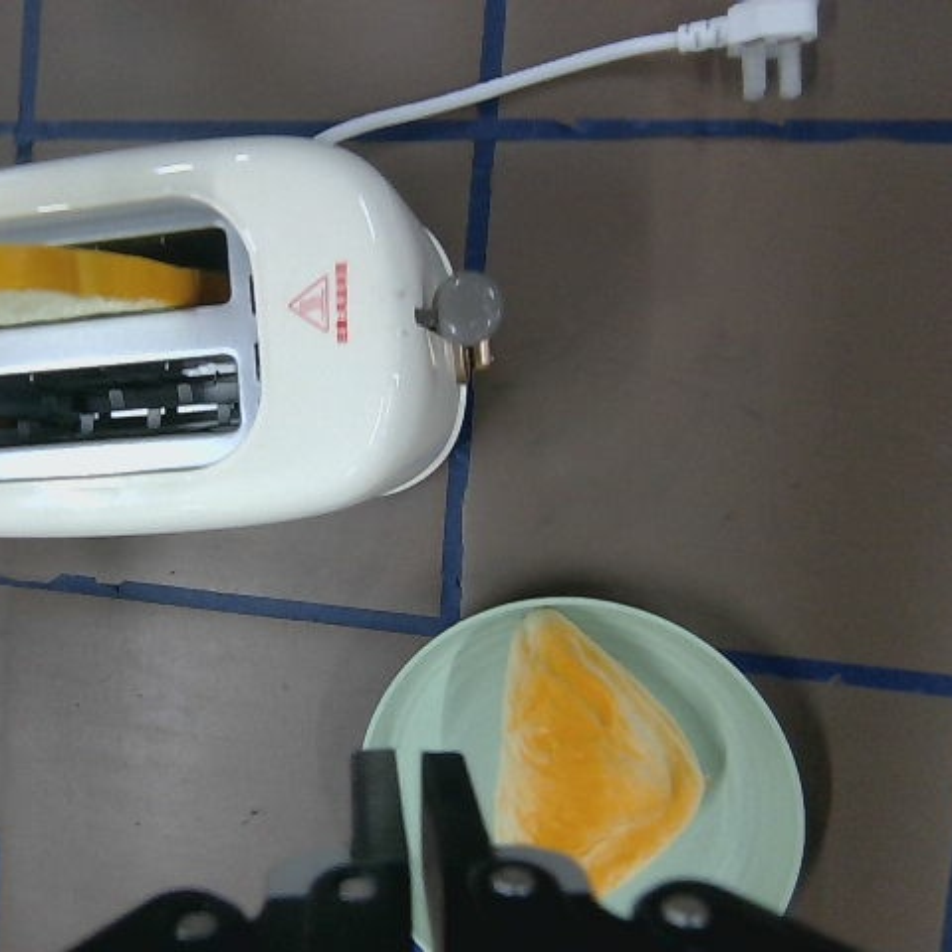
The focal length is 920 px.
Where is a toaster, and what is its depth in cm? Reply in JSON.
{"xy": [344, 427], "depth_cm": 29.5}
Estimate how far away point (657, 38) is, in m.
0.406
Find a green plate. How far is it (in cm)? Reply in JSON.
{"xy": [754, 718], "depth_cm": 40.8}
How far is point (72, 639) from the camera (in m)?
0.498
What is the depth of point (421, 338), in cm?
30.0
